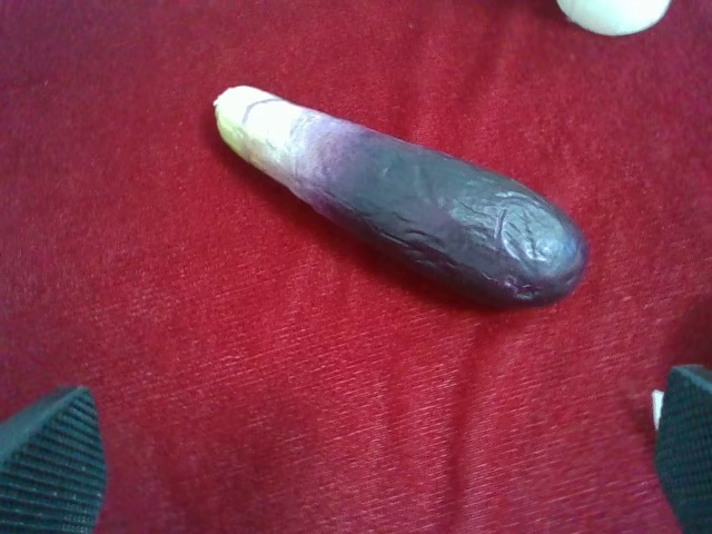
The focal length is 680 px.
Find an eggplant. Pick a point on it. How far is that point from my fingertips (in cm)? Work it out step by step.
Where the fingertips would meet: pixel (380, 426), depth ~ 12.0 cm
Eggplant: pixel (473, 228), depth ~ 21.9 cm
Ahead = object depth - fingertip depth = 21.9 - 12.0 = 9.9 cm
Right of the fingertips ~ 3.3 cm
Down from the fingertips ~ -4.1 cm
Distance = sqrt(ahead**2 + right**2 + down**2) = sqrt(9.9**2 + 3.3**2 + (-4.1)**2) = 11.2 cm
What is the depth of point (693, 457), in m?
0.108
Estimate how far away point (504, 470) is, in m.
0.233
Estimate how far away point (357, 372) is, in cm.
24.8
